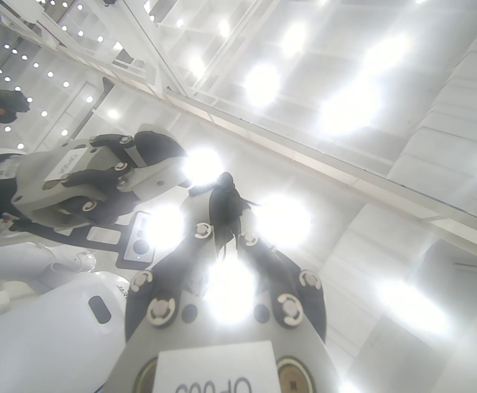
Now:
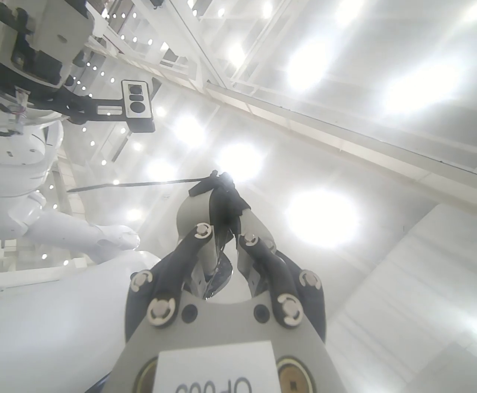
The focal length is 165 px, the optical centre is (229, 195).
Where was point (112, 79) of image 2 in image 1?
[50, 73]
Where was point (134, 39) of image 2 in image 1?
[79, 33]
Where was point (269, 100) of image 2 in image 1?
[230, 111]
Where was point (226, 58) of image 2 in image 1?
[186, 68]
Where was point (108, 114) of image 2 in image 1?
moved
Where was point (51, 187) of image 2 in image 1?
out of view
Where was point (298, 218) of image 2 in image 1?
[261, 222]
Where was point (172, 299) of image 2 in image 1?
on the gripper
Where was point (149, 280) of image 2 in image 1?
on the gripper
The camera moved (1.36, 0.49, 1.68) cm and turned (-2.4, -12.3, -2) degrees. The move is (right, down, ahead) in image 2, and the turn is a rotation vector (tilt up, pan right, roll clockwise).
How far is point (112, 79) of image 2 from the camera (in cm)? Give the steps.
In image 1: (50, 73)
Lens distortion: small
Without the rotation = (50, 73) rotated by (2.4, 12.3, 2) degrees = (113, 80)
Disparity in x = 113 − 112 = 1 px, too small to triangulate
Estimated depth ≈ 580.9 cm
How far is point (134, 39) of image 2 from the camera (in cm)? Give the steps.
In image 1: (79, 33)
Lens distortion: small
Without the rotation = (79, 33) rotated by (2.4, 12.3, 2) degrees = (134, 40)
Disparity in y = 40 − 39 = 1 px, too small to triangulate
Estimated depth ≈ 539.7 cm
